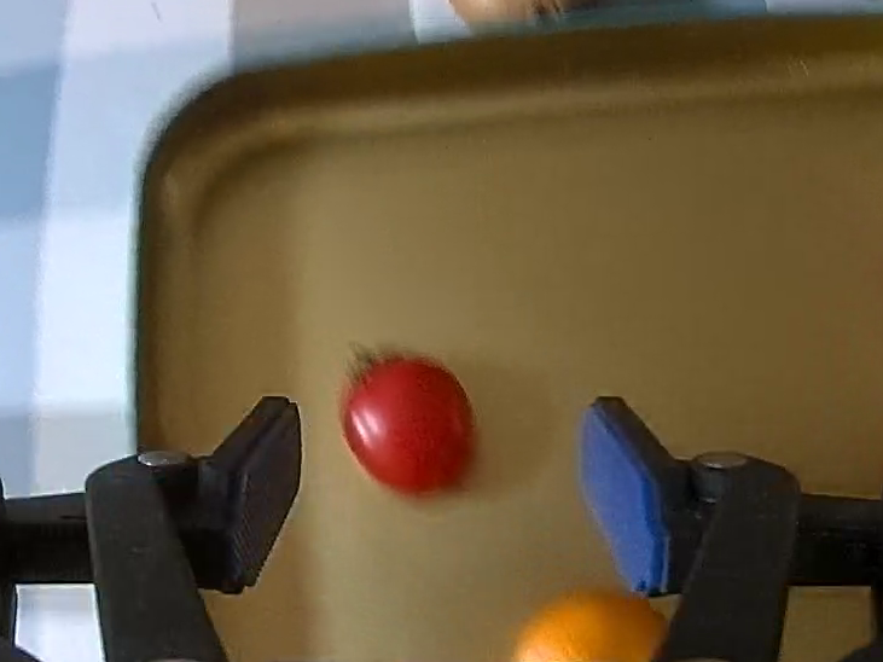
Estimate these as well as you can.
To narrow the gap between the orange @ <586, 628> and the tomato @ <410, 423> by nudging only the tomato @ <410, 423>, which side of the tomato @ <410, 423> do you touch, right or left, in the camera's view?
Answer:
left
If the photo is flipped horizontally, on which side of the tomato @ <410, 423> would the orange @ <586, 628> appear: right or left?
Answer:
left
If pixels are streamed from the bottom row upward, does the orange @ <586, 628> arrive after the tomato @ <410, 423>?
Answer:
no
